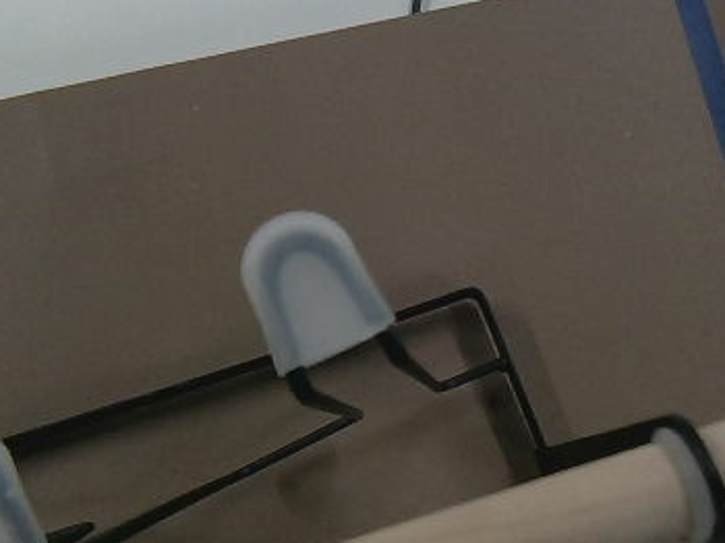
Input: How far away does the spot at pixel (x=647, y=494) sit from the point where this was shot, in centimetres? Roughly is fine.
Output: 13 cm.
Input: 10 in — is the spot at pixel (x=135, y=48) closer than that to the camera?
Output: No.
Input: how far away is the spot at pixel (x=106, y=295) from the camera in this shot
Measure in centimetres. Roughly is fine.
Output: 33 cm.
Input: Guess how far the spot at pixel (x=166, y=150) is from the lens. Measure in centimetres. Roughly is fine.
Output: 34 cm.
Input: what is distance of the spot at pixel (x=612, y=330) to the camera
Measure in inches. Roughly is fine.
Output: 12 in.
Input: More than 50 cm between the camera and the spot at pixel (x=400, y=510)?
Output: No.
